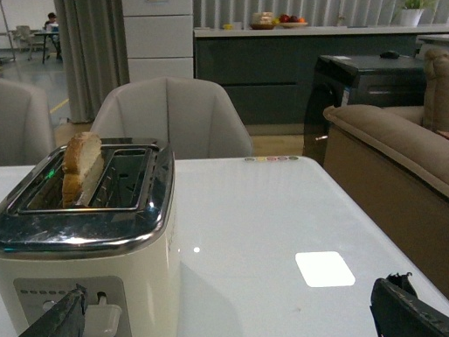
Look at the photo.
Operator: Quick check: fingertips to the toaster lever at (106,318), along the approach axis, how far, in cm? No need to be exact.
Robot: 10 centimeters
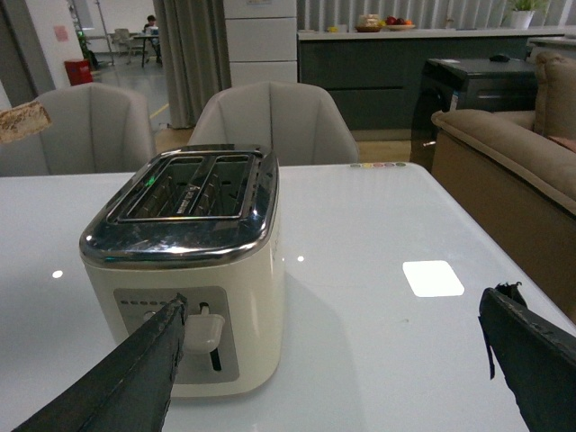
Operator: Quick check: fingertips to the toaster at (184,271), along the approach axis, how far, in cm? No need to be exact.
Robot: 12 centimeters
